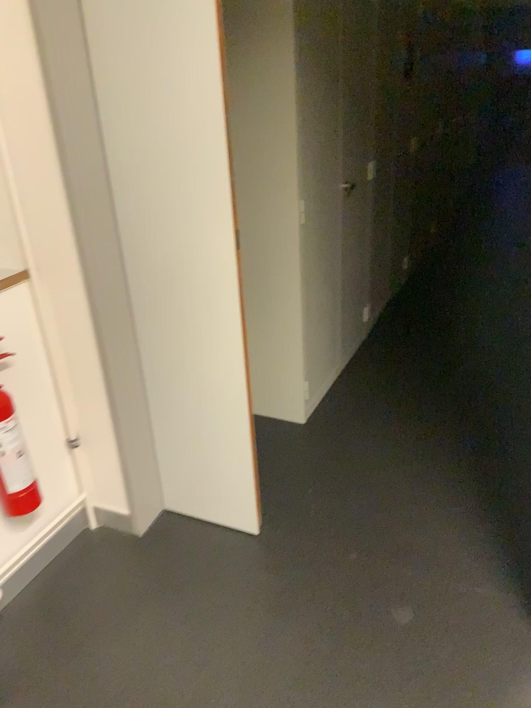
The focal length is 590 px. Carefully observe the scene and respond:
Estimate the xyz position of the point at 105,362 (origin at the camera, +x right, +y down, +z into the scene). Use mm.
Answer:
(-490, 49, 1812)

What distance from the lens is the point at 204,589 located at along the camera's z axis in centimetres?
184

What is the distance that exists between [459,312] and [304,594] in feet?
7.97

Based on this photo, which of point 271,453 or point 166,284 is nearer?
point 166,284

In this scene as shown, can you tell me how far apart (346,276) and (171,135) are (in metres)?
1.60

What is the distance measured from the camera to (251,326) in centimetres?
258

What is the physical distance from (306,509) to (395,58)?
2.63 m

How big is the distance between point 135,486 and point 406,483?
101cm

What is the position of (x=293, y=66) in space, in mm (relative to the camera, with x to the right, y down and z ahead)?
(102, -985, 2072)

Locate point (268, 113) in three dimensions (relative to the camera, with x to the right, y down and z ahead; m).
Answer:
(0.01, -0.85, 2.14)

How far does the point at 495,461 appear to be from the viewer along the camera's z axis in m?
2.34

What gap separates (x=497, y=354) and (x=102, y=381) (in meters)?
2.21

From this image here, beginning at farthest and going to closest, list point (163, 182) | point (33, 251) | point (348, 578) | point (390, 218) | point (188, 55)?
point (390, 218)
point (348, 578)
point (33, 251)
point (163, 182)
point (188, 55)

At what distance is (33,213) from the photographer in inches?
65.9

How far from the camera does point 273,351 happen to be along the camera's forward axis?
2.57 metres

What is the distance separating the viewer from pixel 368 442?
8.24ft

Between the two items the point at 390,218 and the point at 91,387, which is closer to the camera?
the point at 91,387

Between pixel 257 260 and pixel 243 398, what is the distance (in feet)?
2.56

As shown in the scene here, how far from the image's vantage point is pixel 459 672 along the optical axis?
155 centimetres

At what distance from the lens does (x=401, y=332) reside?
3523 mm

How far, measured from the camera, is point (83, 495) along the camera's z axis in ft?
6.87

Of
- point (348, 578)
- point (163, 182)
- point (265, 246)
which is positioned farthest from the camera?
point (265, 246)
